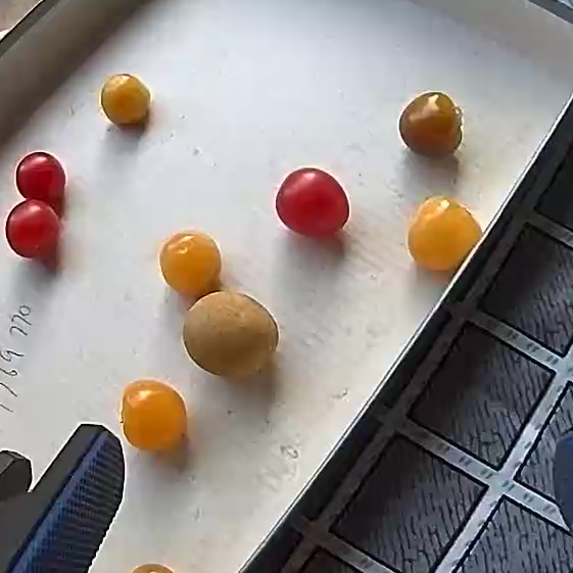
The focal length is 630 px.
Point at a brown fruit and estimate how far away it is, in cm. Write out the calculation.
Pixel: (230, 333)
Opposite edges: (185, 315), (276, 354)
Span in the image = √((276 - 185)² + (354 - 315)²) = 99 px
Physical span ≈ 3.0 cm
Depth = focal length × physical span / span in the image = 630 × 3.0 / 99 = 19.1 cm
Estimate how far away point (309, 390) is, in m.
0.20
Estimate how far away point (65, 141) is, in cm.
24.4
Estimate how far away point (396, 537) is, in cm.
18.1
